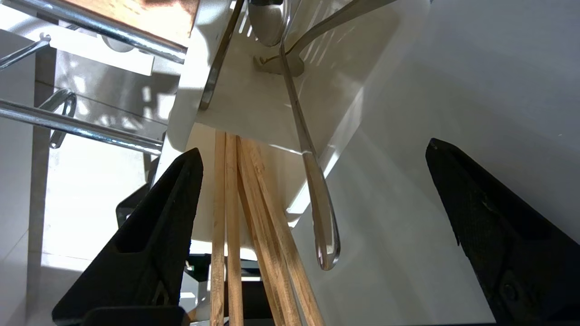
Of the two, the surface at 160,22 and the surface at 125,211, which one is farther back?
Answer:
the surface at 125,211
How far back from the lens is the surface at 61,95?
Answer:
68.3cm
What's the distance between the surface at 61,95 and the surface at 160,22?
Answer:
76.2cm
